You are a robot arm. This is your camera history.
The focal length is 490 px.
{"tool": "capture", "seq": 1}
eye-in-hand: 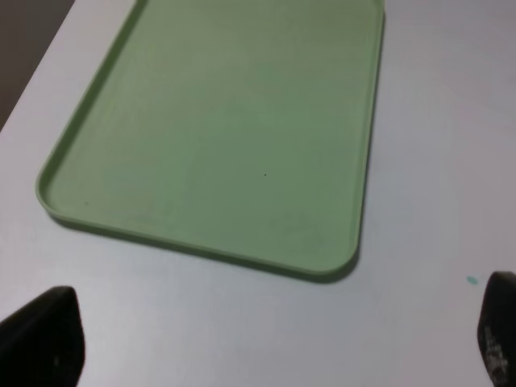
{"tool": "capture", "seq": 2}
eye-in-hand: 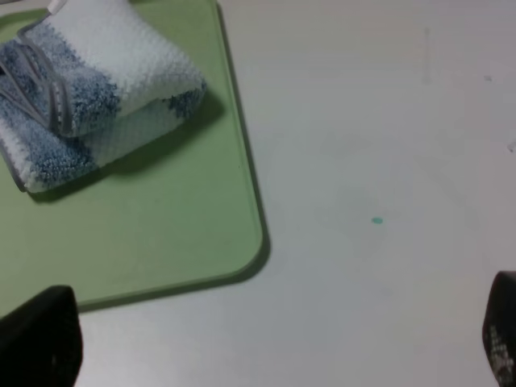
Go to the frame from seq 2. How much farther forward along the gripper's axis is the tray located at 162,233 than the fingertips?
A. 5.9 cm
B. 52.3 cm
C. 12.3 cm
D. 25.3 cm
D.

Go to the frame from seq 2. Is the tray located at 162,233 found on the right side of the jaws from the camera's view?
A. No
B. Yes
A.

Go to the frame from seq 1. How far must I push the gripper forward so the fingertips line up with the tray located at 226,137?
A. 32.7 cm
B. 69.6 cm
A.

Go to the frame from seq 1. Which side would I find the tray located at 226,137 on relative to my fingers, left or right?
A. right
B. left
B.

